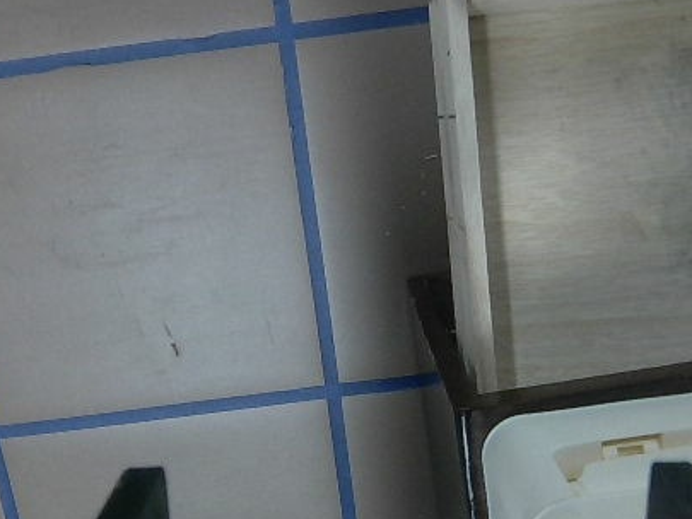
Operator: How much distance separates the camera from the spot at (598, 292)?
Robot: 39.4 centimetres
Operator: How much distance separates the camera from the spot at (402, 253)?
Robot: 51.8 centimetres
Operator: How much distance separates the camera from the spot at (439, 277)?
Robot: 52.0 centimetres
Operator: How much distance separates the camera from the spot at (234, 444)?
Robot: 53.8 centimetres
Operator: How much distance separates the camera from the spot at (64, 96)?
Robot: 49.7 centimetres
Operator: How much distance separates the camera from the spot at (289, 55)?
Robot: 49.6 centimetres
